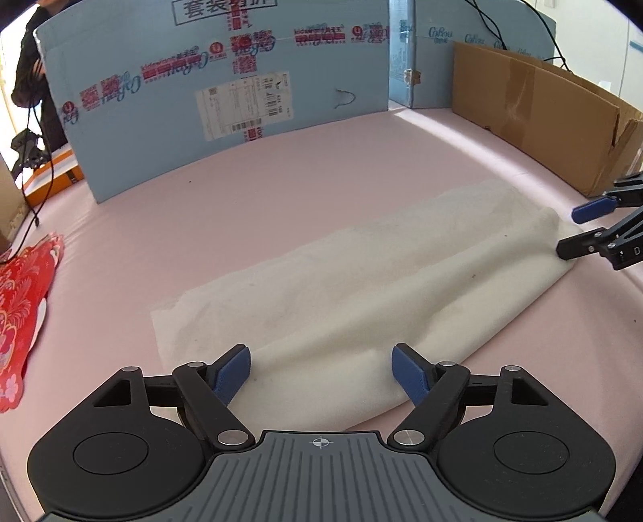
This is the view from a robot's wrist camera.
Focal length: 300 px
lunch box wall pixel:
Lunch box wall not visible.
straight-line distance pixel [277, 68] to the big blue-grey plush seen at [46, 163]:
No big blue-grey plush in this image.
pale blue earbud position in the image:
No pale blue earbud in view.
range to the pink table seen at [281, 192]:
28.5cm.
depth reading for the light blue cardboard wall seen at [224, 100]:
32.5cm.
